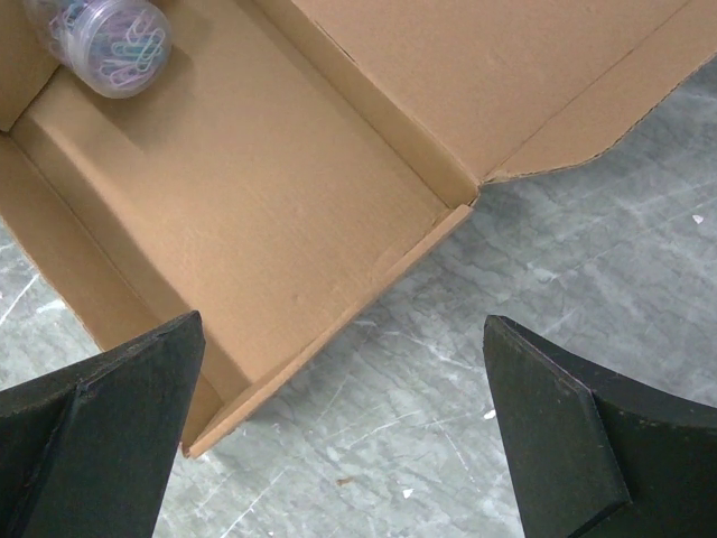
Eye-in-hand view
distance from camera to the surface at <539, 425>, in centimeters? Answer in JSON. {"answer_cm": 10.3}
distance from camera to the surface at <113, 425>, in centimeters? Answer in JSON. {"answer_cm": 9.7}
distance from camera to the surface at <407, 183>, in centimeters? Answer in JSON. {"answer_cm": 28.2}
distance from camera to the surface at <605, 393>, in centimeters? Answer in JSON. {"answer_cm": 8.3}
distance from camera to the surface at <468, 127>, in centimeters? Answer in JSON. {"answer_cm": 22.1}
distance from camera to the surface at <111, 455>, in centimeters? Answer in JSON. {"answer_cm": 9.6}
